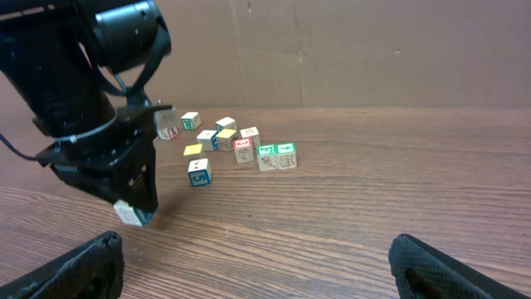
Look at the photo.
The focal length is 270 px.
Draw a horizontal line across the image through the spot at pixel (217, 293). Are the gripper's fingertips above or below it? The gripper's fingertips appear above the spot at pixel (217, 293) in the image.
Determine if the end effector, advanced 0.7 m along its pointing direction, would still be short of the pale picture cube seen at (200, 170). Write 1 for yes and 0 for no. 0
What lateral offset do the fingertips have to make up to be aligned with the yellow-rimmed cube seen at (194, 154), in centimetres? 11.9 cm left, more or less.
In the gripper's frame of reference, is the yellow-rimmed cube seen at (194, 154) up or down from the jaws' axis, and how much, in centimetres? The up/down move of the end effector in its own frame that lines it up with the yellow-rimmed cube seen at (194, 154) is 12.8 cm down.
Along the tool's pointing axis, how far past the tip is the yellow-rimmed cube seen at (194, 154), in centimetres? The yellow-rimmed cube seen at (194, 154) is 34.0 cm ahead.
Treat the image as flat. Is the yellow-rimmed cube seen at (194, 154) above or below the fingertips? The yellow-rimmed cube seen at (194, 154) appears above the fingertips in the image.
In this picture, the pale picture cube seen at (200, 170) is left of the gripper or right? I'm going with left.
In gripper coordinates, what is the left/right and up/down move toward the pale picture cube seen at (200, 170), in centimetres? To center the pale picture cube seen at (200, 170) on the tool axis, the gripper moves 9.9 cm left and 13.2 cm down.
